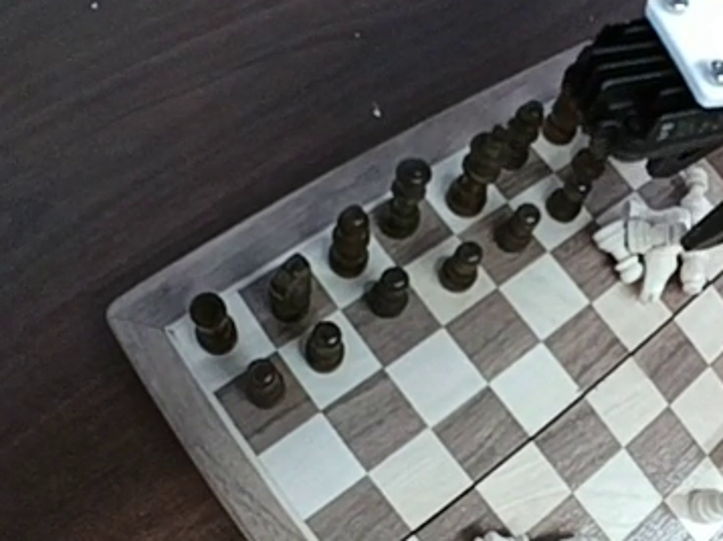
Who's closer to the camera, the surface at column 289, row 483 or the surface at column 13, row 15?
the surface at column 289, row 483
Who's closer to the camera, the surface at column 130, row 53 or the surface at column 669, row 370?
the surface at column 669, row 370
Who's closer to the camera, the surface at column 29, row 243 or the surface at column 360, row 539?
the surface at column 360, row 539
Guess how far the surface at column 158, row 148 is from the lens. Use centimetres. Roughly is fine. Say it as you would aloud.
thirty-two centimetres
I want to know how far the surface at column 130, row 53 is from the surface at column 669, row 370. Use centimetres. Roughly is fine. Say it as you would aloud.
thirty-two centimetres
